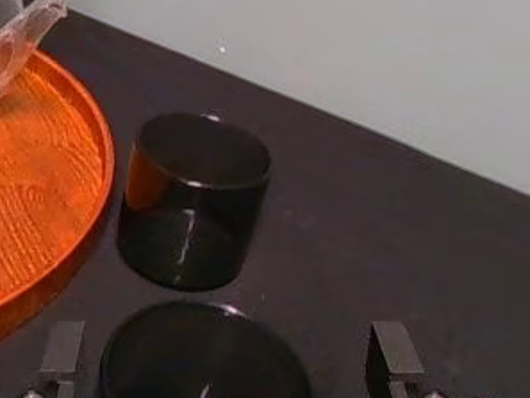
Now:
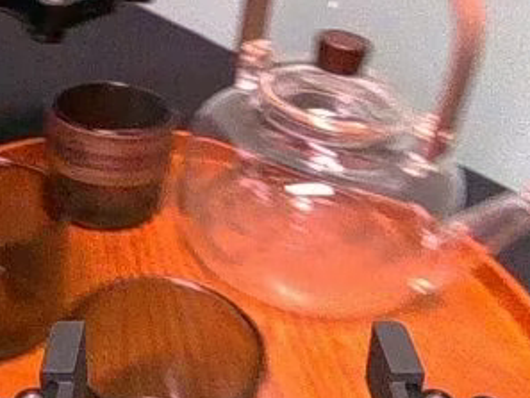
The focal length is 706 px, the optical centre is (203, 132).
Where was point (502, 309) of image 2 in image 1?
[73, 107]
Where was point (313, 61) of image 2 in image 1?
out of view
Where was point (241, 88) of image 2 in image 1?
out of view
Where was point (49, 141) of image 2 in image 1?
out of view
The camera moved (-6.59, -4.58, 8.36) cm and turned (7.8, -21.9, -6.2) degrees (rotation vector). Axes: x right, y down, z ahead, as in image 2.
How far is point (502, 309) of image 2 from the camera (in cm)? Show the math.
Match in image 1: (73, 107)
Lens distortion: small
Corrected for the turn = (73, 107) rotated by (-7.8, 21.9, 6.2) degrees = (344, 205)
Disparity in x = 344 - 502 = -158 px
Pixels from centre = 344 - 203 = 141 px
Depth = (focal length * move right - pixels from centre * move ahead) / disparity = (706 * (-6.59) - 141 * 8.36) / (-158) = (-4652.54 - 1178.76) / (-158) = -5831.3 / (-158) = 36.9 cm
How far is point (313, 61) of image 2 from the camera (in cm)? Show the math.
Match in image 1: out of view, so can't triangulate
Depth ~ 35.6 cm
